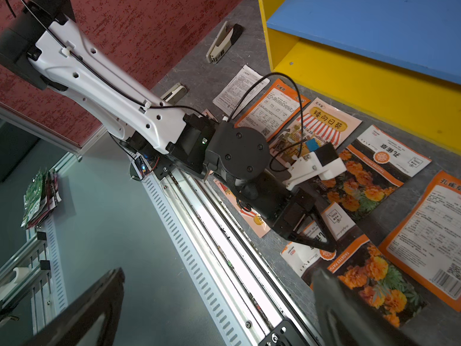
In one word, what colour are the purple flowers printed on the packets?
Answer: Orange
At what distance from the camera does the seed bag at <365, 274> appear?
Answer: ~28.7 cm
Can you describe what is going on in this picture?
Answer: A white and black robot arm reaches over a group of printed packets lying on a grey surface, several of them showing orange flowers. A metal rail runs beside the arm, and a blue and yellow piece of furniture stands at the upper right. Dark gripper fingers show at the bottom edge.
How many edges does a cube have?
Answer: A cube has twelve edges.
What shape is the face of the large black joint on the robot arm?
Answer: Round, like a disc
